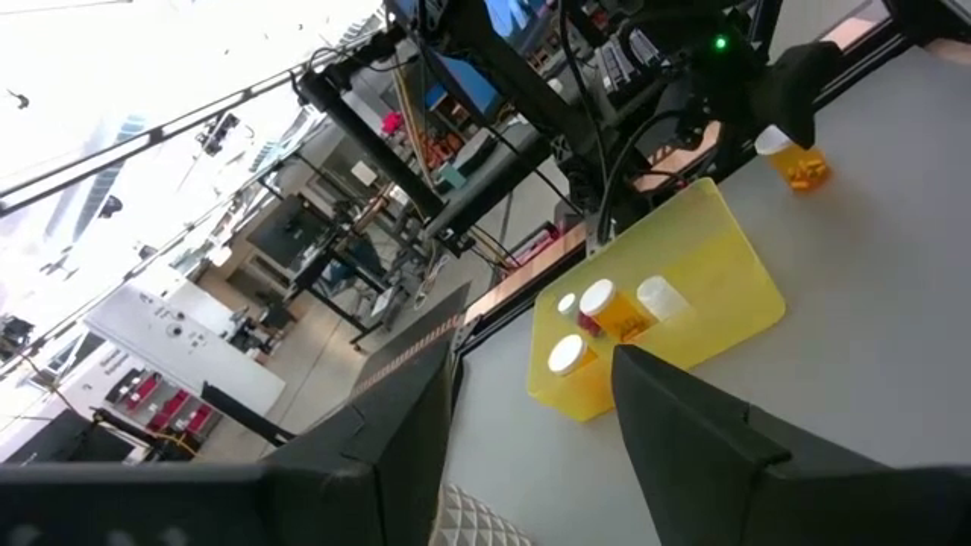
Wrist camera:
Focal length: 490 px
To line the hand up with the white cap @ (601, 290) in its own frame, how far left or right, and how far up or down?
10.7 cm to the right, then 13.6 cm down
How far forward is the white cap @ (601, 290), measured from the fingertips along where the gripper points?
Approx. 39.2 cm
